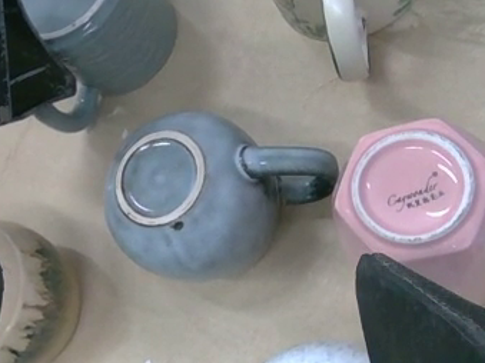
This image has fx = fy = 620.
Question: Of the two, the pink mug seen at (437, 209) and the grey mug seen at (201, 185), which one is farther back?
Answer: The grey mug.

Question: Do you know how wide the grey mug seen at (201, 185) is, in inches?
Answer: 3.8 in.

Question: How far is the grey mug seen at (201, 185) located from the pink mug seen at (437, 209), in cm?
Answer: 11.7 cm.

